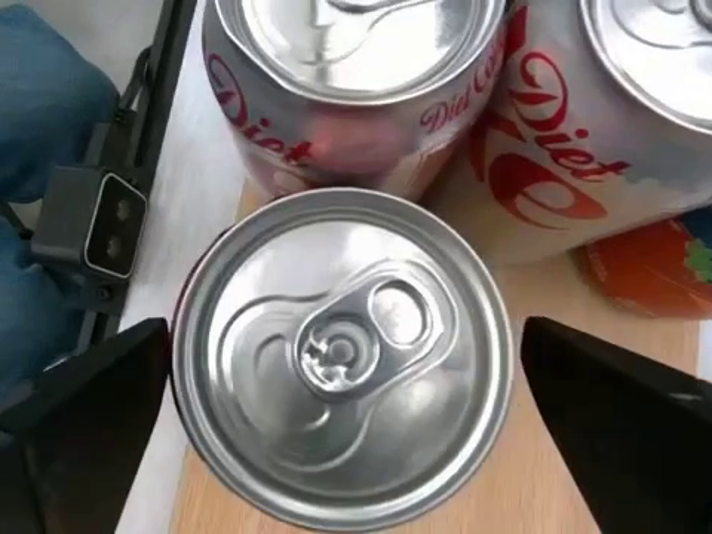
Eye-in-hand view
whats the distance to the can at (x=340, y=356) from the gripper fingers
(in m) The distance from the fingertips to the can at (x=340, y=356) is 0.020m.
